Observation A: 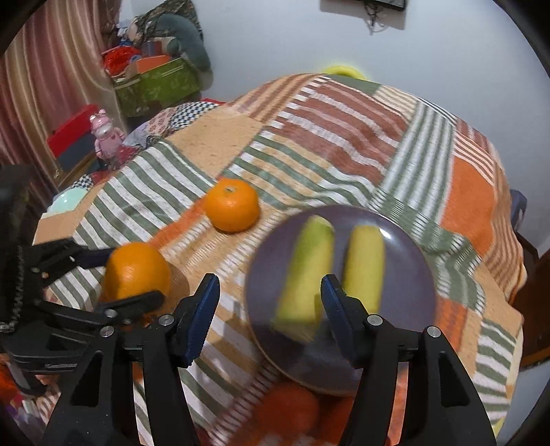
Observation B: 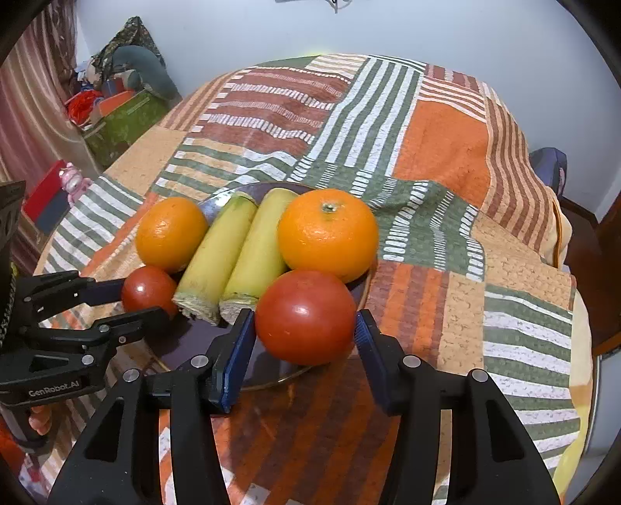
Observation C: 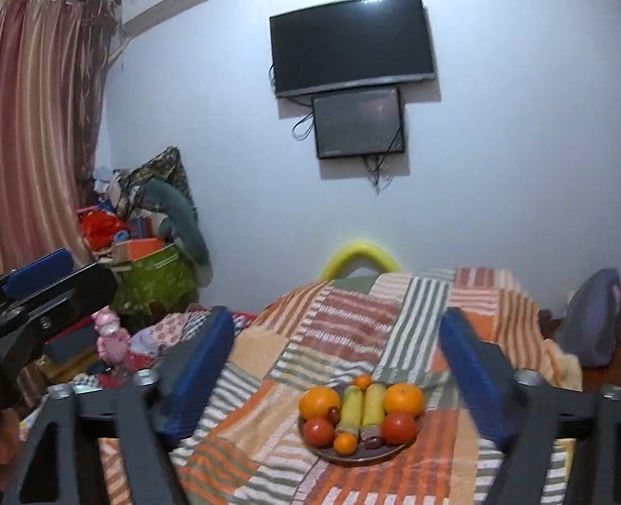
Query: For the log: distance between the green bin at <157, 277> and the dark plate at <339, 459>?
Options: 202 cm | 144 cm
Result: 144 cm
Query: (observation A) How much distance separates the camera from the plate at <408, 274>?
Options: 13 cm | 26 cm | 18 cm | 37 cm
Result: 18 cm
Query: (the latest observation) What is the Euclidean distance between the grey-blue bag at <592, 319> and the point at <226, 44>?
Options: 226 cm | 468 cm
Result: 226 cm
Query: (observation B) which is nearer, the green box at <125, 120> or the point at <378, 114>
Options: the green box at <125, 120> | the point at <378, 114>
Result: the point at <378, 114>
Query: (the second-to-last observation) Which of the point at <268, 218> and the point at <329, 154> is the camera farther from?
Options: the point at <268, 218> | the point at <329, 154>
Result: the point at <329, 154>
